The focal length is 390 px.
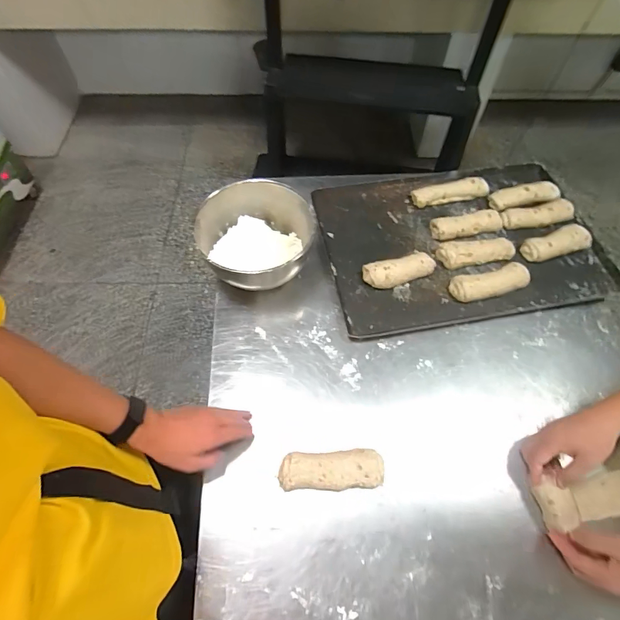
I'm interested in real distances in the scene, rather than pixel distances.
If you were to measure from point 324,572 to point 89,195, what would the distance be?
78.44 inches

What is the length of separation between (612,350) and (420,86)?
47.07 inches

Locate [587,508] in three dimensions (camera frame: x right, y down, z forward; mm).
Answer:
(429, 307, 604)

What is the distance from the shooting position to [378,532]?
0.58m

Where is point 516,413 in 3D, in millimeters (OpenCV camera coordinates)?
(357, 179, 674)

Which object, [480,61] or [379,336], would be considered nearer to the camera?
[379,336]

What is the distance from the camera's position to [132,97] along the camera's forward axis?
2189 millimetres

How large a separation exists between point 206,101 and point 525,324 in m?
2.08

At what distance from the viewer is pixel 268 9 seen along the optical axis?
55.63 inches

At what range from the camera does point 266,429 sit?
0.66 m

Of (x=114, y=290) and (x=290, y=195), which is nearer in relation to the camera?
(x=290, y=195)

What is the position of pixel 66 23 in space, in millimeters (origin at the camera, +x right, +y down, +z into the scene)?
(-1045, -1229, 1674)

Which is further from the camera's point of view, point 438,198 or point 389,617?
point 438,198

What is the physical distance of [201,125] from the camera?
7.010 feet

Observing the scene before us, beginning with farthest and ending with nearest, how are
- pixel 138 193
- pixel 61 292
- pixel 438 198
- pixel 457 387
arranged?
pixel 138 193 > pixel 61 292 > pixel 438 198 > pixel 457 387

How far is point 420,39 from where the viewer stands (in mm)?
1803

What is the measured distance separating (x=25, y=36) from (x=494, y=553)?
8.856 ft

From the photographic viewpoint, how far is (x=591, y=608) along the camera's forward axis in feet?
1.75

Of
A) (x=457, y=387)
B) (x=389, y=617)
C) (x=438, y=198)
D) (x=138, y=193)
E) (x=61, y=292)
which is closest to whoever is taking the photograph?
(x=389, y=617)

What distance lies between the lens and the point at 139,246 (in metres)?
1.73

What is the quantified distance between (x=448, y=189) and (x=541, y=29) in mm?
1162

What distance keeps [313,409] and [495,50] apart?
1763 mm

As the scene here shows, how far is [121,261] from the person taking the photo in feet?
5.48
